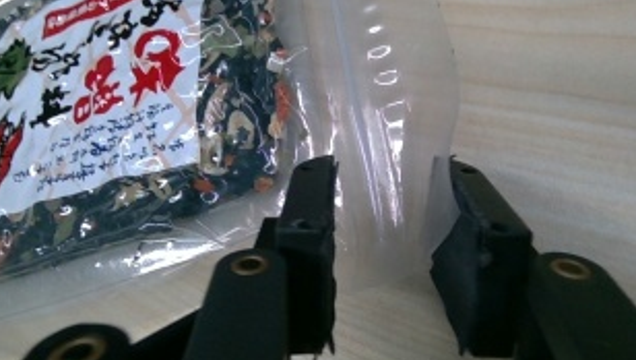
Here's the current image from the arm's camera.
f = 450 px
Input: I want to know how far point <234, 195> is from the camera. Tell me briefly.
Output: Point <234, 195> sits about 13.6 cm away.
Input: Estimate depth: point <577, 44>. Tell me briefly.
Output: Close to 11.7 cm.
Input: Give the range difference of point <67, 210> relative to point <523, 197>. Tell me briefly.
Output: That's about 4.3 cm.
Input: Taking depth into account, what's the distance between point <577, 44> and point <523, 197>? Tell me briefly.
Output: Close to 4.6 cm.
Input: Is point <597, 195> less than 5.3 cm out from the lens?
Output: No.
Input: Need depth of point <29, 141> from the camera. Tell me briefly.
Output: The camera is 17.4 cm from point <29, 141>.
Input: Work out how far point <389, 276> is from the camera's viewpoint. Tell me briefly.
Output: Estimated at 10.3 cm.
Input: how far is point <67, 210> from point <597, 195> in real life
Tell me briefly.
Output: It's about 15.9 cm.
